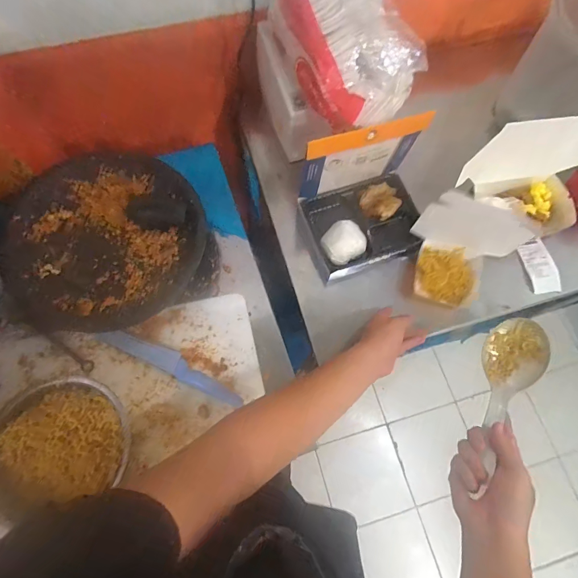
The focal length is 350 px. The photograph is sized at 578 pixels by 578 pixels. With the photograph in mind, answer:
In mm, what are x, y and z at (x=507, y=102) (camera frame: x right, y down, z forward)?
(437, -372, 703)

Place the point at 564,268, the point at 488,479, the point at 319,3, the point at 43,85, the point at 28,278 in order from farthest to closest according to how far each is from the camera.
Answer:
the point at 564,268
the point at 43,85
the point at 28,278
the point at 319,3
the point at 488,479

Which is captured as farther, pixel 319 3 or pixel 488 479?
pixel 319 3

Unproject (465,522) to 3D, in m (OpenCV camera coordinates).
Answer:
(0.199, 0.264, 0.397)

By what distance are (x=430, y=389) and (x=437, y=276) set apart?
2.662ft

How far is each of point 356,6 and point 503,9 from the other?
21.01 inches

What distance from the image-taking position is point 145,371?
0.594 meters

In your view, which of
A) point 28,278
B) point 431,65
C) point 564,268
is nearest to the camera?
point 28,278

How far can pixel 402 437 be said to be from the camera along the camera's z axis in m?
1.310

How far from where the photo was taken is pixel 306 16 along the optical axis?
1.708 feet

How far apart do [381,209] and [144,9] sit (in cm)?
56.1

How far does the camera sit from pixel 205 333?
2.032ft

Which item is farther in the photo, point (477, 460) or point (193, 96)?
point (193, 96)

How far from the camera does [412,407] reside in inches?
51.90

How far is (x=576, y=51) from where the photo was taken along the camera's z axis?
0.576 m

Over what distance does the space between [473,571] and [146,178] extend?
0.746 meters

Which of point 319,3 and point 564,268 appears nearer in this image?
point 319,3

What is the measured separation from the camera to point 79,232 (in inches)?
25.06

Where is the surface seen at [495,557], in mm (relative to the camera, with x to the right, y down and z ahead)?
(214, 279, 366)

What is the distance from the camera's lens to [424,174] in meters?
1.070

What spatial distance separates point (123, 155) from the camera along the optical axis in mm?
836

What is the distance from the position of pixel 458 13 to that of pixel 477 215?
583mm

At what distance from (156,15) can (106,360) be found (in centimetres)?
63.0
